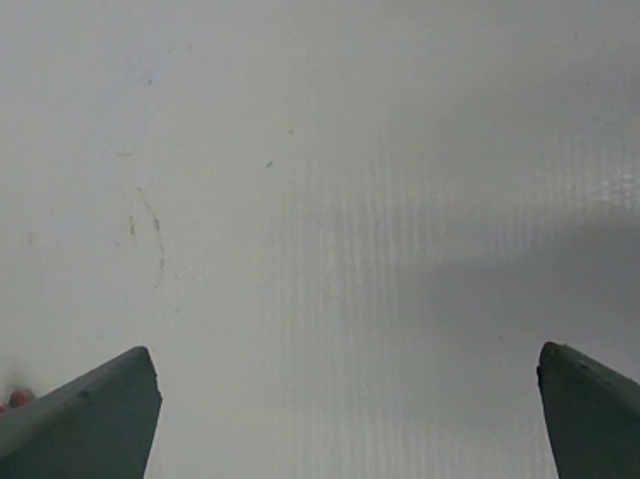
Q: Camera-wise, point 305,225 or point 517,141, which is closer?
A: Point 517,141.
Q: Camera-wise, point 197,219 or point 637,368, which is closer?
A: Point 637,368.
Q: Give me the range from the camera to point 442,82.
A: Around 252 mm.
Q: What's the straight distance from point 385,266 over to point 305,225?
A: Around 41 mm.
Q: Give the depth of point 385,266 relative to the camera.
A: Around 264 mm.
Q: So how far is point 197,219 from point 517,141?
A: Around 153 mm.
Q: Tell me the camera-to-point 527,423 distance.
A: Around 238 mm.
